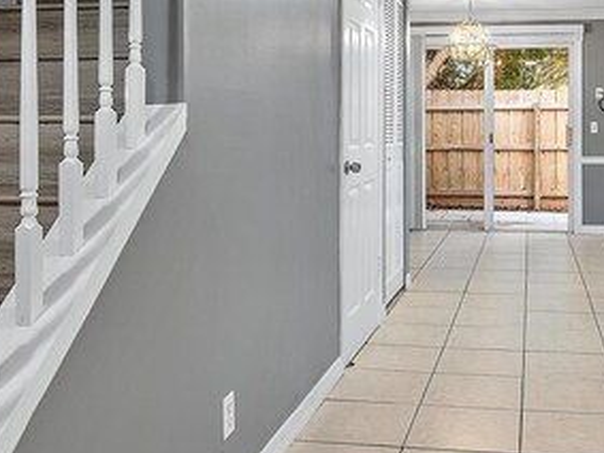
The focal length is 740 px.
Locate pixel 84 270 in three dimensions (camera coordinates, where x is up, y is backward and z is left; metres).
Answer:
(-0.08, -1.55, 0.41)

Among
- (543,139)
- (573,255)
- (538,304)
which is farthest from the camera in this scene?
(543,139)

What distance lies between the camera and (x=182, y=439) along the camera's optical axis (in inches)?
81.2

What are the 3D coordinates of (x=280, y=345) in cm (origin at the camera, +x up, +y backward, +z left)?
(-42, -276, 6)

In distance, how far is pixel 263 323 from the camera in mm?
2593

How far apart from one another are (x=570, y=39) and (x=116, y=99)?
656cm

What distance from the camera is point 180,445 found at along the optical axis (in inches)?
80.7

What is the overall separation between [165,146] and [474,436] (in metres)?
1.70

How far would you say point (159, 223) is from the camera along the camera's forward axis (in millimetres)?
1863

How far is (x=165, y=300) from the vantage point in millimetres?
1923

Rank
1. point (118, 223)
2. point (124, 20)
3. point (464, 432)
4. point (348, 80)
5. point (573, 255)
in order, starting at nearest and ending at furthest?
point (118, 223) < point (124, 20) < point (464, 432) < point (348, 80) < point (573, 255)

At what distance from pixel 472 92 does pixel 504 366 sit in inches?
241

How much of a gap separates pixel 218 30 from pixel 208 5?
95 millimetres

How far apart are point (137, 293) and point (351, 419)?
1511 millimetres

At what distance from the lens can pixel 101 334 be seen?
1.66 m

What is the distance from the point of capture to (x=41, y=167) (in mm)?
1925

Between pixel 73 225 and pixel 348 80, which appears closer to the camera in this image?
pixel 73 225

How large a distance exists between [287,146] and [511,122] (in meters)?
7.05

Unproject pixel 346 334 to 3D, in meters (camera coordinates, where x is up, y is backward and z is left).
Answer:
(-0.50, -3.62, -0.22)

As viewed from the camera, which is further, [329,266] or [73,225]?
[329,266]

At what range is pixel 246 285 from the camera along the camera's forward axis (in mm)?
2428

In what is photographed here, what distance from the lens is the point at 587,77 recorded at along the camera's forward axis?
24.6 feet

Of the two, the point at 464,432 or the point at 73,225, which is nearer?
the point at 73,225
